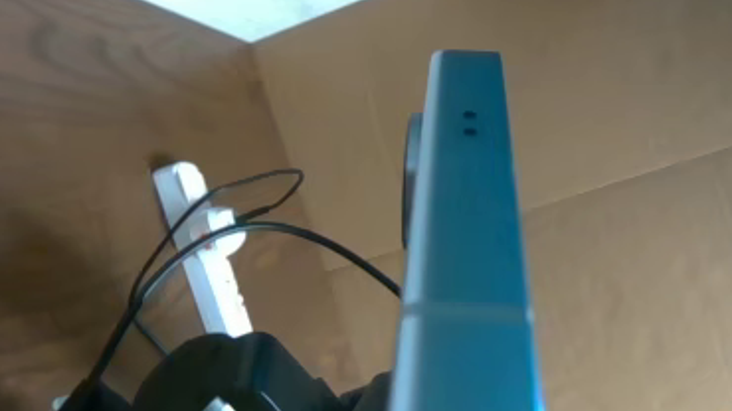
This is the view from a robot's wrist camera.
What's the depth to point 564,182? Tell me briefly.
The range from the camera to point 564,182 is 100.3 cm.
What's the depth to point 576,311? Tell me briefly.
The range from the camera to point 576,311 is 102.2 cm.
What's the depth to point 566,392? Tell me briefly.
The range from the camera to point 566,392 is 104.1 cm.
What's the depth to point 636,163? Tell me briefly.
The range from the camera to point 636,163 is 97.1 cm.
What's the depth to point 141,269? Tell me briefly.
The range from the camera to point 141,269 is 61.8 cm.
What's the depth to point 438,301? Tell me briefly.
The range from the camera to point 438,301 is 7.6 cm.
